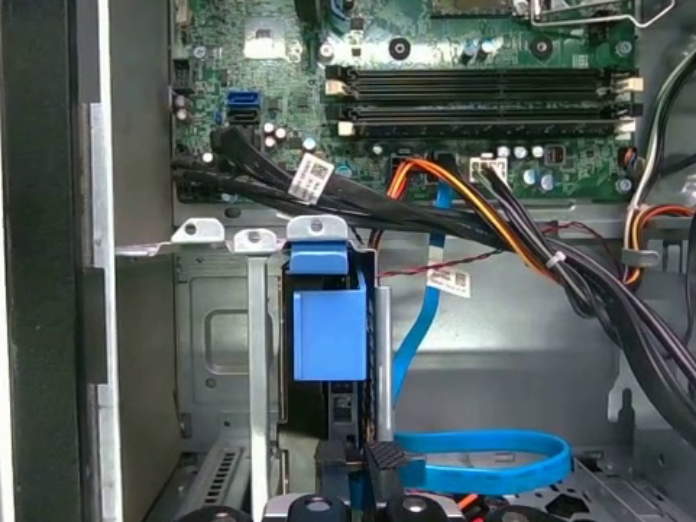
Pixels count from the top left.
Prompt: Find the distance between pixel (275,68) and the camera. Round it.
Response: Roughly 12 inches.

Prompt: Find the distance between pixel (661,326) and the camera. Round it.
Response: Roughly 9 inches.

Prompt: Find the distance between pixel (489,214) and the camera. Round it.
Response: Roughly 10 inches.

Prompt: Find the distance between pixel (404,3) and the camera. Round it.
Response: Roughly 12 inches.

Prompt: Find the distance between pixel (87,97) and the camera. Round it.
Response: Roughly 6 inches.

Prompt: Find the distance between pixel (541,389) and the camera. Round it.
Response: Roughly 13 inches.

